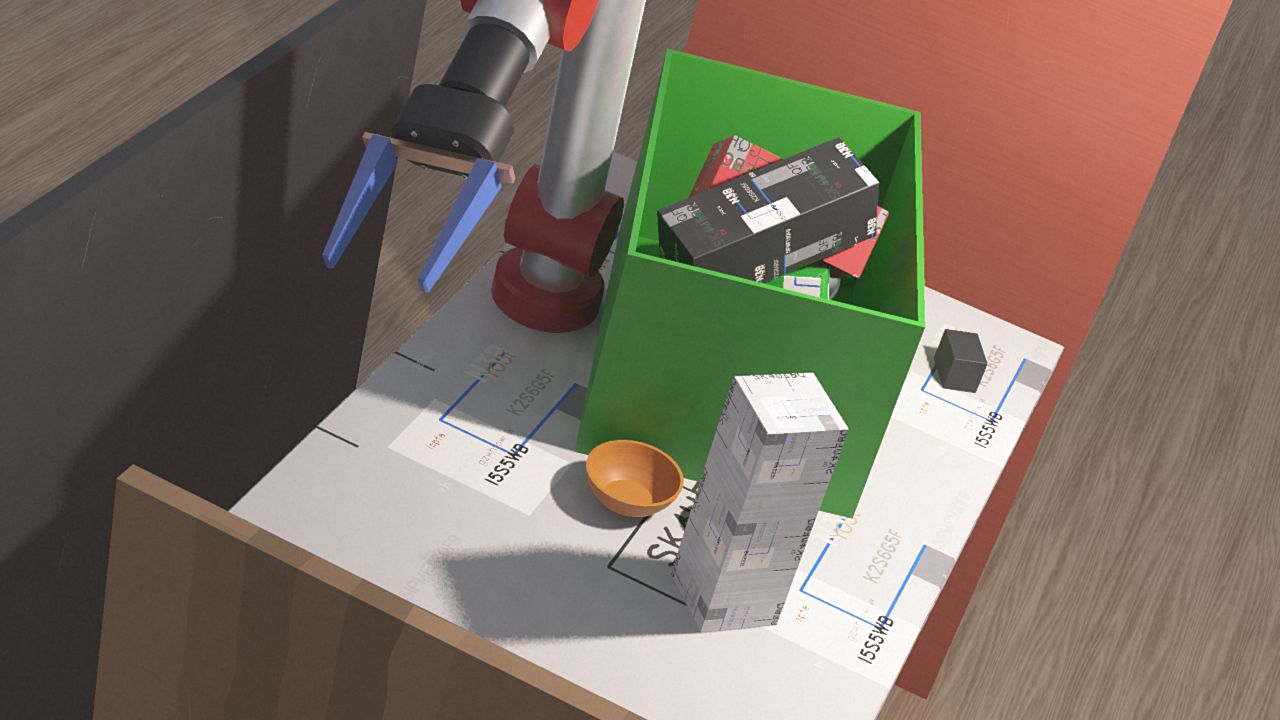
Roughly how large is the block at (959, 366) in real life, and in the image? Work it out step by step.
Actual size ≈ 6.1 cm
Edge pixels: (956, 390), (965, 332)
Size in pixels = √((965 - 956)² + (390 - 332)²) = 59 px
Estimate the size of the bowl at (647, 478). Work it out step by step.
Actual size ≈ 8.4 cm
Edge pixels: (588, 478), (683, 478)
Size in pixels = 683 - 588 = 95 px
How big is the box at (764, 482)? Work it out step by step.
Actual size ≈ 23.2 cm
Edge pixels: (718, 630), (800, 373)
Size in pixels = √((800 - 718)² + (630 - 373)²) = 270 px
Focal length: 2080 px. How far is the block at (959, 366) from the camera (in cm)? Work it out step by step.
Depth = focal length × actual size / size in pixels = 2080 × 6.1 / 59 = 215.1 cm
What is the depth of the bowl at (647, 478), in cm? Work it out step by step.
Depth = focal length × actual size / size in pixels = 2080 × 8.4 / 95 = 183.9 cm
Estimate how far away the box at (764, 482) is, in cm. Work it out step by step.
Depth = focal length × actual size / size in pixels = 2080 × 23.2 / 270 = 178.7 cm
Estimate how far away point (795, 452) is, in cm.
162.8
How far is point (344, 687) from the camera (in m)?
1.529
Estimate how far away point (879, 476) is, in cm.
195.4
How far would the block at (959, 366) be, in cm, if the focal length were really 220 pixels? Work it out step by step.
Depth = focal length × actual size / size in pixels = 220 × 6.1 / 59 = 22.7 cm
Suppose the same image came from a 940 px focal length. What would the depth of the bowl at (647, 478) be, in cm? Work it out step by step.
Depth = focal length × actual size / size in pixels = 940 × 8.4 / 95 = 83.1 cm
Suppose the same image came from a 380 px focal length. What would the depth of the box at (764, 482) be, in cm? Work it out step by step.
Depth = focal length × actual size / size in pixels = 380 × 23.2 / 270 = 32.7 cm
